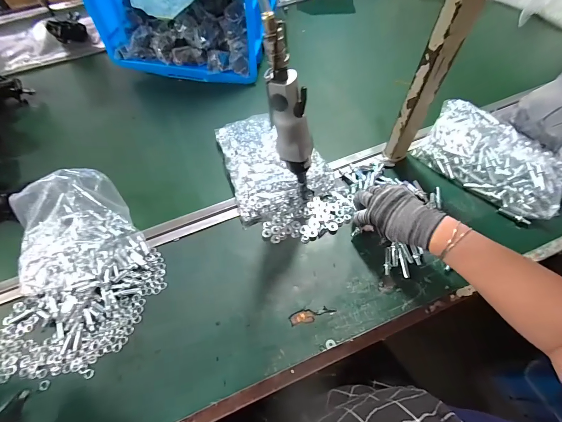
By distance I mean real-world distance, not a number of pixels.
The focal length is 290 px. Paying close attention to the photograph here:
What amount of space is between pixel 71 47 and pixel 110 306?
2.673 ft

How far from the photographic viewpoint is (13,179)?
1.975 ft

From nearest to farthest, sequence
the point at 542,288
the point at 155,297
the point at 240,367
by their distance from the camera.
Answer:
the point at 542,288
the point at 240,367
the point at 155,297

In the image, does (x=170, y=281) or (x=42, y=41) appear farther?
(x=42, y=41)

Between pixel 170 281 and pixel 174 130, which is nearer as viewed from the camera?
pixel 170 281

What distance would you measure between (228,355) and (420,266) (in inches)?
13.39

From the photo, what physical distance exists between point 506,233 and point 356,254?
27.6cm

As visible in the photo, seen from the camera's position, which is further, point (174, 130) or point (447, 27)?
point (174, 130)

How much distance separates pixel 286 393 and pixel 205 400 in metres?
0.169

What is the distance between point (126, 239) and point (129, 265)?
0.047 meters

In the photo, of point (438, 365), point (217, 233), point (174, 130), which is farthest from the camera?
point (438, 365)

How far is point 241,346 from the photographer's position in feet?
1.455

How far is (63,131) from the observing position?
74.5cm

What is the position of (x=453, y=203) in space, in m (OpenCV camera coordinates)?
(0.321, -0.014, 0.538)

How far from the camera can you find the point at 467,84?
101.9cm

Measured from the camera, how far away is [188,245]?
0.522 m

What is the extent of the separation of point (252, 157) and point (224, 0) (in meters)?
0.419

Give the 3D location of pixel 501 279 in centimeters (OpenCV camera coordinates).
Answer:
(27.8, 8.6, 36.6)

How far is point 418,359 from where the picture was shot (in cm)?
79.8

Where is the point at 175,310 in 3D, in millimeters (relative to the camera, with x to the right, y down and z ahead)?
(-171, 161, 472)

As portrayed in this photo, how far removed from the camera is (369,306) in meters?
0.466

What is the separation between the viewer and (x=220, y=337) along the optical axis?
0.453 metres

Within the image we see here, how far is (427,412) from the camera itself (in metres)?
0.259
